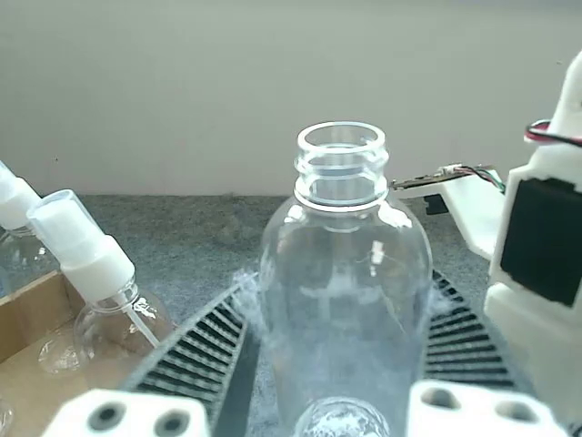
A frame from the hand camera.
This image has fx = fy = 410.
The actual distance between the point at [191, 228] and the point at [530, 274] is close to 33.0cm.
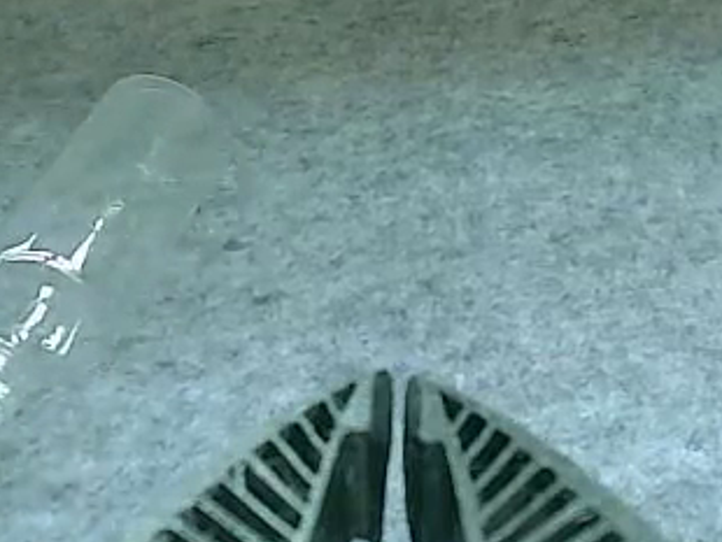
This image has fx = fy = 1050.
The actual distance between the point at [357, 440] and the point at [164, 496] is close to 14.3cm.
